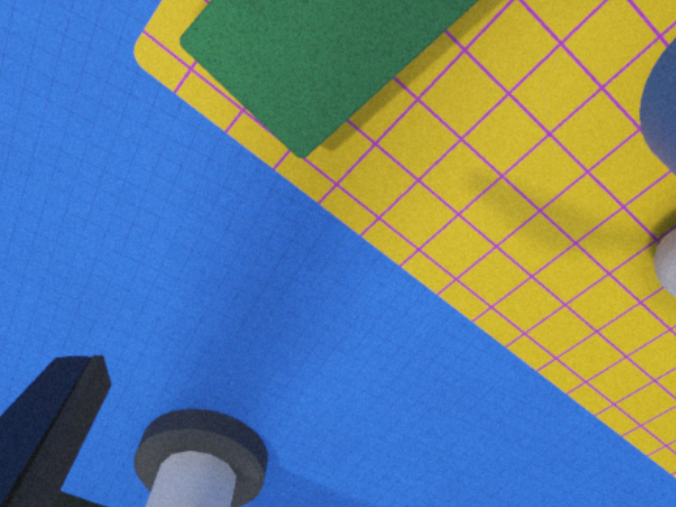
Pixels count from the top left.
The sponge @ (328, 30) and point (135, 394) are 0.271 m apart.
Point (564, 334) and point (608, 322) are 0.025 m apart.
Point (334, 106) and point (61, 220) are 0.168 m apart.
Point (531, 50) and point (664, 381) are 0.225 m apart.
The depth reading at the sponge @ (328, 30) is 0.226 m.
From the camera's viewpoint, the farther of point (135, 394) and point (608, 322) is point (135, 394).
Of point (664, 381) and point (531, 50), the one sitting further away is point (664, 381).
